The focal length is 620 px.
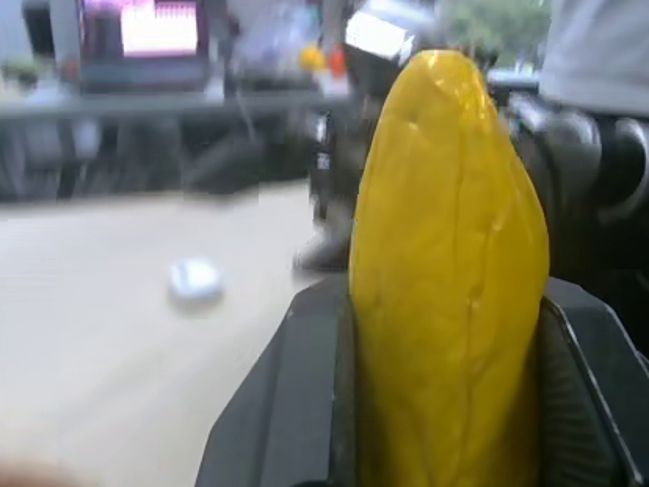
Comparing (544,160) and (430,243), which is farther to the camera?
(544,160)

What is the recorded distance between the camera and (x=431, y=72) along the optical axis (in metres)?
0.075

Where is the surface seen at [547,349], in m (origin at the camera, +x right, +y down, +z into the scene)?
(0.026, 0.013, 0.072)

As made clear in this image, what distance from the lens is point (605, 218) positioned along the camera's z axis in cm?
37.4

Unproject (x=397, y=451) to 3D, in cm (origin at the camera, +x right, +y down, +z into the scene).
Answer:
(0.8, 2.4, 7.2)

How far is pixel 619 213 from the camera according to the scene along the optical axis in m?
0.369

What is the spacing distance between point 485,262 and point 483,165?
0.037 feet

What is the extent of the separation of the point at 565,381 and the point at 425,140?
0.032 metres

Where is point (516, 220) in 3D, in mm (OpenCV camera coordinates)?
(22, -3, 71)

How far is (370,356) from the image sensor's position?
0.246 feet

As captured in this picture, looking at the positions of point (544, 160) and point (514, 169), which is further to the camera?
point (544, 160)

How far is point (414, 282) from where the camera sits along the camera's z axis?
0.234 ft

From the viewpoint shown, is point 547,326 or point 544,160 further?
point 544,160

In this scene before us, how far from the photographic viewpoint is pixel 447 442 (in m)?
0.070

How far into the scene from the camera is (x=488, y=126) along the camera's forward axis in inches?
2.82

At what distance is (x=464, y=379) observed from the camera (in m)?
0.070

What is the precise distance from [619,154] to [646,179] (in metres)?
0.022

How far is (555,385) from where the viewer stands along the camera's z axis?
0.068m

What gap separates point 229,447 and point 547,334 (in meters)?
0.039

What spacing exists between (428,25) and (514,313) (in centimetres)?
26.9

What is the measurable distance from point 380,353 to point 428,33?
265 millimetres
